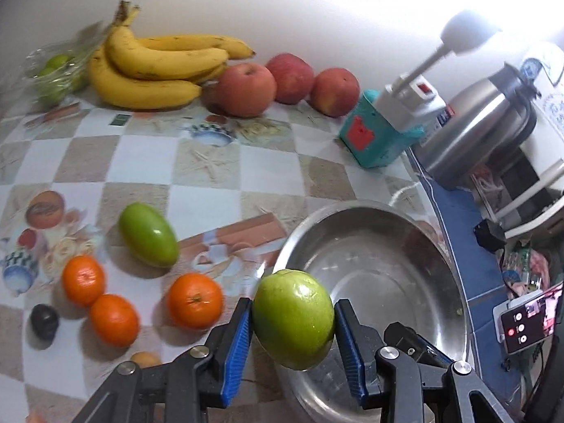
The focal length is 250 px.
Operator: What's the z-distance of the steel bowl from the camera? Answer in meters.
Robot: 0.255
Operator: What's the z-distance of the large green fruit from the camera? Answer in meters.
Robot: 0.099
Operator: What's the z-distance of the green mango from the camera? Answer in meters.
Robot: 0.152
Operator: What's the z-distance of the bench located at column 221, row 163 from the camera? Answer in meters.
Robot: 0.234
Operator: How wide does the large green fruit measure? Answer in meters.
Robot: 0.036
